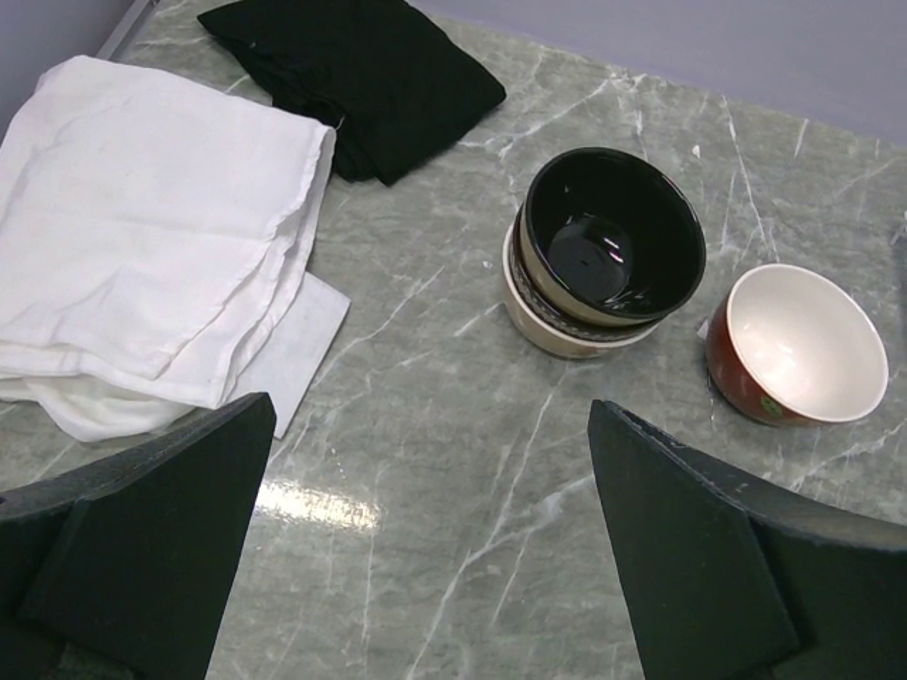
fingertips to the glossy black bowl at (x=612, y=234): 25.4cm
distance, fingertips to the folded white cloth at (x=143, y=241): 28.9cm
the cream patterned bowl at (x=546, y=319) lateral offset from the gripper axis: Right: 6.1cm
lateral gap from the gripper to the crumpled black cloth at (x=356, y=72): Left: 7.6cm
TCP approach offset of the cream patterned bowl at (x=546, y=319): 14.3cm
